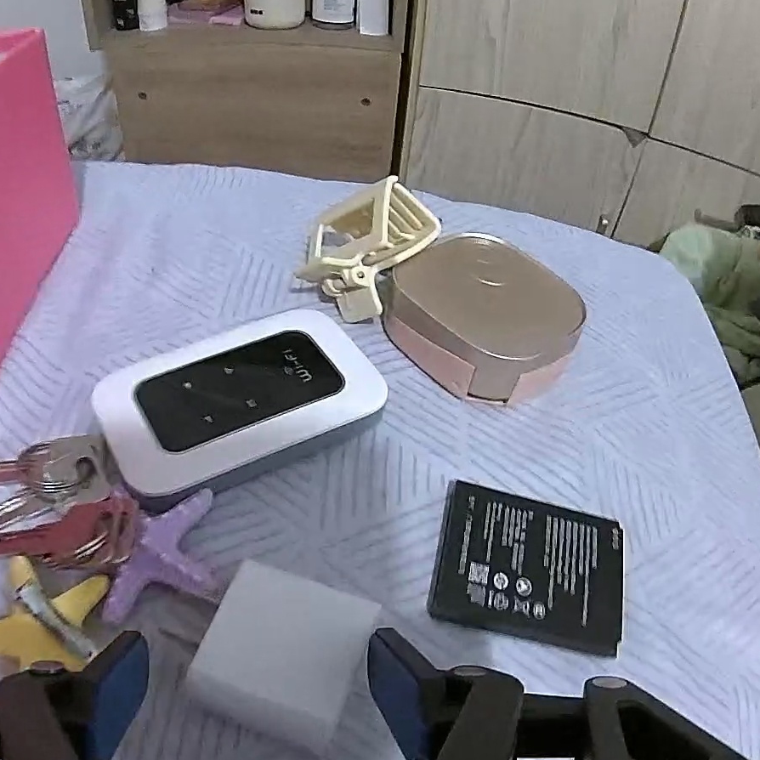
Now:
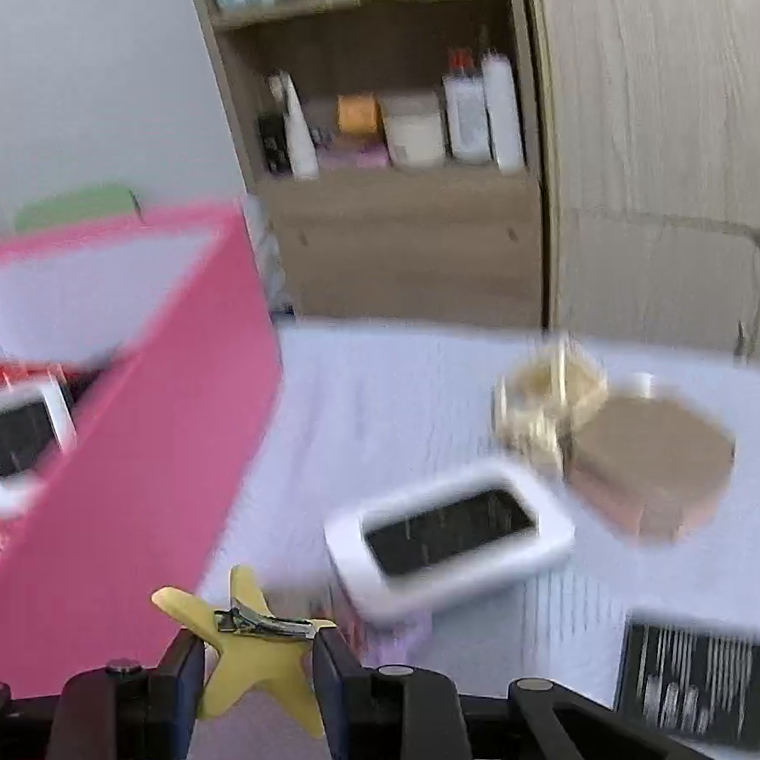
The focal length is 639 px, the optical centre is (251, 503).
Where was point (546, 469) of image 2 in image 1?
[362, 322]
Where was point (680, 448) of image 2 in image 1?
[521, 306]
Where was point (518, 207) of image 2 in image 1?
[377, 77]
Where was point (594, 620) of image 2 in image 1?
[409, 492]
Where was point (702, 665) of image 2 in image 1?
[539, 543]
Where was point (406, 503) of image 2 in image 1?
[195, 358]
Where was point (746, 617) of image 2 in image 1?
[590, 493]
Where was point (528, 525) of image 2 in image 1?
[336, 386]
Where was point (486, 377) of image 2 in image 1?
[304, 219]
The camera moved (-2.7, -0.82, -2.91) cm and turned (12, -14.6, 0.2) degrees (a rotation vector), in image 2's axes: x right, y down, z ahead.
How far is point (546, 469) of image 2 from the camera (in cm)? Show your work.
Match in image 1: (362, 322)
Lens distortion: too large to triangulate
Estimated depth ≈ 27.5 cm
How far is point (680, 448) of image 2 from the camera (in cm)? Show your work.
Match in image 1: (521, 306)
Lens distortion: too large to triangulate
Estimated depth ≈ 22.9 cm
